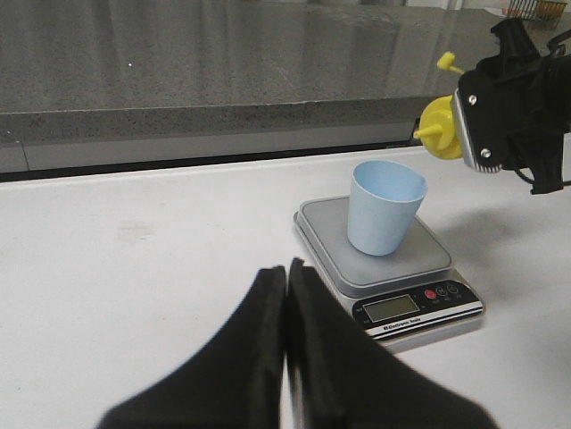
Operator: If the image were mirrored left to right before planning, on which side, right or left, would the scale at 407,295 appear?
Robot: Left
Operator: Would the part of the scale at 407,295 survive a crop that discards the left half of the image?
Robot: Yes
